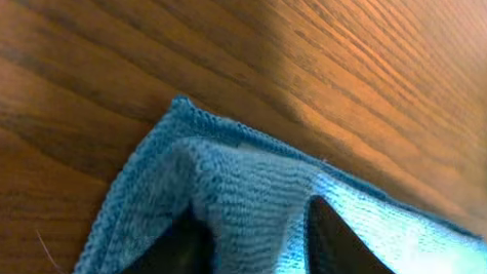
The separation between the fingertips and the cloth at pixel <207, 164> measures 0.022 m.
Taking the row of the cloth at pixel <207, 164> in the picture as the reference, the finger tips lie below it.
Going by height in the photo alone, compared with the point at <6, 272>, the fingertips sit higher.
